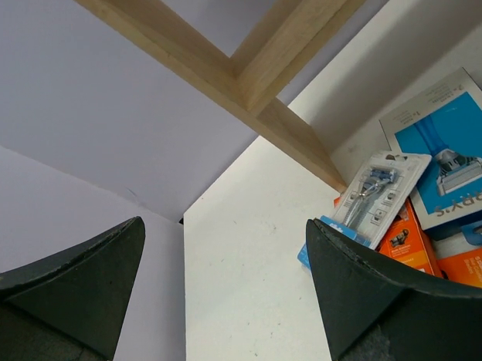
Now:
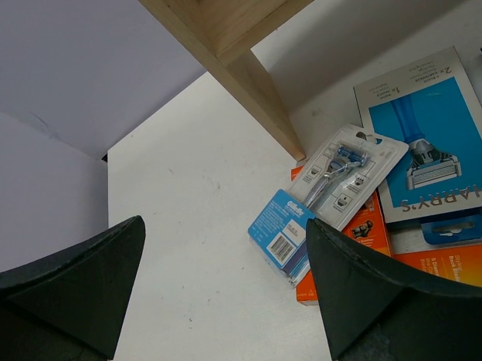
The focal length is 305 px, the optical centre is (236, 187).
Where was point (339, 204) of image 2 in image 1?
[375, 219]
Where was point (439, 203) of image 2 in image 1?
[471, 202]
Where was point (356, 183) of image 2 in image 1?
[388, 198]
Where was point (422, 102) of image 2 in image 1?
[441, 119]
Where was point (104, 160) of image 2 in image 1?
[181, 222]
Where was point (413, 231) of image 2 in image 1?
[457, 235]
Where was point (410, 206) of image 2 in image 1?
[444, 210]
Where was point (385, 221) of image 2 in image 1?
[422, 228]
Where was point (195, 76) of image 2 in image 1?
[250, 140]
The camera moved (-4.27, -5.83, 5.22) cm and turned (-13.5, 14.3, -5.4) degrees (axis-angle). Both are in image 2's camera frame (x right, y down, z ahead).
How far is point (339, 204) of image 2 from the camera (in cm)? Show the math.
Match in image 1: (375, 219)
Lens distortion: small
With the camera's turn undone = (375, 219) rotated by (13.5, -14.3, 5.4) degrees = (291, 155)
Parallax in y = 155 - 204 = -49 px
Pixels from centre = 155 - 187 = -32 px
Depth = (focal length * move down - pixels from centre * move ahead) / parallax = (305 * (-5.83) - (-32) * 5.22) / (-49) = (-1778.15 - (-167.04)) / (-49) = -1611.11 / (-49) = 32.9 cm
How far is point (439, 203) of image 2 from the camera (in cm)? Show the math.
Match in image 1: (471, 202)
Lens distortion: small
With the camera's turn undone = (471, 202) rotated by (13.5, -14.3, 5.4) degrees = (370, 148)
Parallax in x = 370 - 439 = -69 px
Pixels from centre = 370 - 236 = 134 px
Depth = (focal length * move right - pixels from centre * move ahead) / parallax = (305 * (-4.27) - 134 * 5.22) / (-69) = (-1302.35 - 699.48) / (-69) = -2001.83 / (-69) = 29.0 cm
